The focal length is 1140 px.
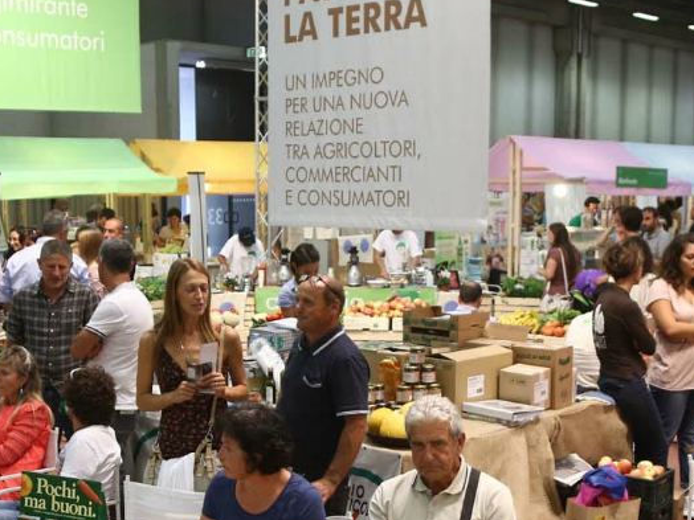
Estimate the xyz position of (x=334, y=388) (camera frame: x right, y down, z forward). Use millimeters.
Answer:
(-47, 483, 4258)

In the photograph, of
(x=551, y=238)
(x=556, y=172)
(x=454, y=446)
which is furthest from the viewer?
(x=556, y=172)

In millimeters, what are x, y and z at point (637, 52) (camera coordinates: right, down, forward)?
(9527, -6743, 38406)

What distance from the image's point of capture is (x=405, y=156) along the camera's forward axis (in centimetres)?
468

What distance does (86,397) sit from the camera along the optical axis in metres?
4.41

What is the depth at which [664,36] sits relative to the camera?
39204 millimetres

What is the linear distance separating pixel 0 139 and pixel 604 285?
13.0m

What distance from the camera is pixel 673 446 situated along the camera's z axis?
7894mm

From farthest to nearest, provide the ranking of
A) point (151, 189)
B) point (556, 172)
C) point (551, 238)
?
point (151, 189)
point (556, 172)
point (551, 238)

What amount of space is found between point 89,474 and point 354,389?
1.09 m

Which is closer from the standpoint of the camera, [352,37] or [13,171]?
[352,37]

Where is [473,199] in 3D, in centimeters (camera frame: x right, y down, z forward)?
(49, -23, 450)

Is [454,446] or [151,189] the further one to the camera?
[151,189]

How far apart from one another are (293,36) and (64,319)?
7.55ft

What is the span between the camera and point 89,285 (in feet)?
22.9

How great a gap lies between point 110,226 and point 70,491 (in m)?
5.99

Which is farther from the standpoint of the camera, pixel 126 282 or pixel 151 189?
pixel 151 189

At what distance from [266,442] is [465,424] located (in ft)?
5.45

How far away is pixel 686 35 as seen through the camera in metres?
40.5

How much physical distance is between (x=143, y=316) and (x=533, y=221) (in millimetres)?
13491

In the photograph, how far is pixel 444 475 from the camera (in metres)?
3.66

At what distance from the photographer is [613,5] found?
1372 inches

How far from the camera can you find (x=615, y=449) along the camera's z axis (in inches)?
229
